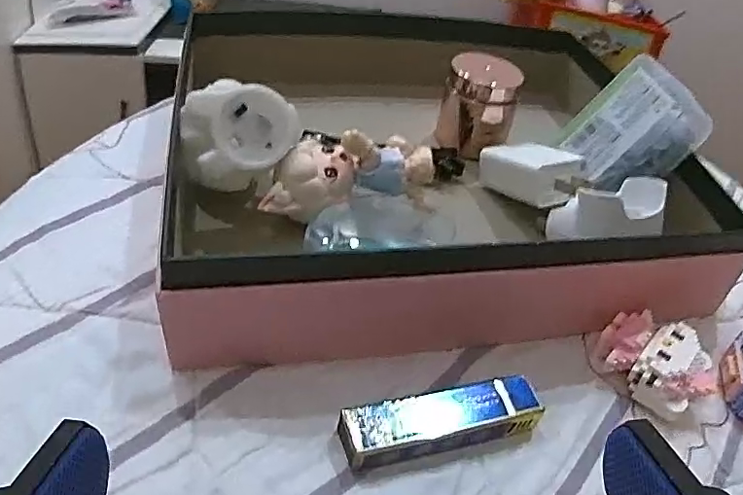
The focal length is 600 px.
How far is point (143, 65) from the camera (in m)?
1.118
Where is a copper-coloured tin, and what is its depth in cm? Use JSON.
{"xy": [479, 102], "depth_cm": 33.7}
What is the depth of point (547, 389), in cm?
24.7
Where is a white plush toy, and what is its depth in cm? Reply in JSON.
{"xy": [235, 132], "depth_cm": 26.5}
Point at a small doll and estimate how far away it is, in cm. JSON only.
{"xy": [340, 180], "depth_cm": 28.0}
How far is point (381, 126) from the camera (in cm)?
37.8
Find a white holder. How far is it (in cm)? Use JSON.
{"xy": [609, 211], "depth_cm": 25.3}
